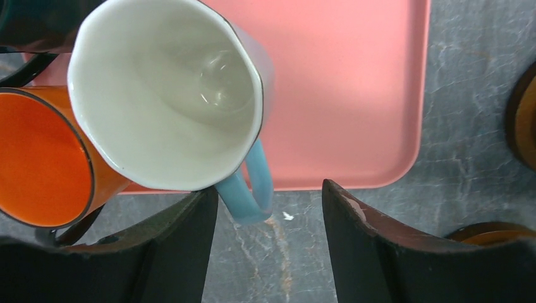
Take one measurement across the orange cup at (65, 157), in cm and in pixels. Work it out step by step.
Real size ≈ 8.8 cm
Opposite edges: (65, 86), (65, 226)
Apparent size = 226 - 86 = 140 px
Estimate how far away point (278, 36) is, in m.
0.201
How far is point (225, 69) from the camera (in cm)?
18.5
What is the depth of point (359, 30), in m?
0.193
